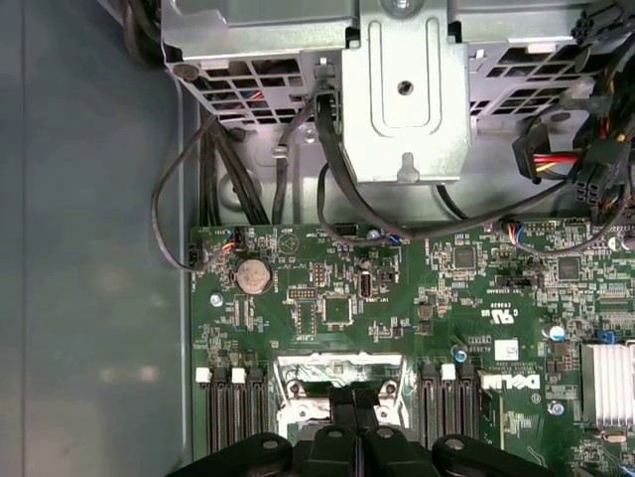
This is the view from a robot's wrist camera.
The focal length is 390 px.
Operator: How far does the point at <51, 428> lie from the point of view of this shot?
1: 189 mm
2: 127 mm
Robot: 2
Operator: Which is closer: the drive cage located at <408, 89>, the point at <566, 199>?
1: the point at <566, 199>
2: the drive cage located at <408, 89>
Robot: 2
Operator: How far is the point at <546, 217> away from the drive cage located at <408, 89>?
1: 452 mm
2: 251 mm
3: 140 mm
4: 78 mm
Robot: 3
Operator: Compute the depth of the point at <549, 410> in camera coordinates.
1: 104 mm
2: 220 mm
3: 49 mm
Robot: 2
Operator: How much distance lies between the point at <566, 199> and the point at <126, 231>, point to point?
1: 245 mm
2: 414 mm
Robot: 1
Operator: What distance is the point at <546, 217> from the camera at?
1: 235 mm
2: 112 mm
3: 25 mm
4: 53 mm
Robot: 1
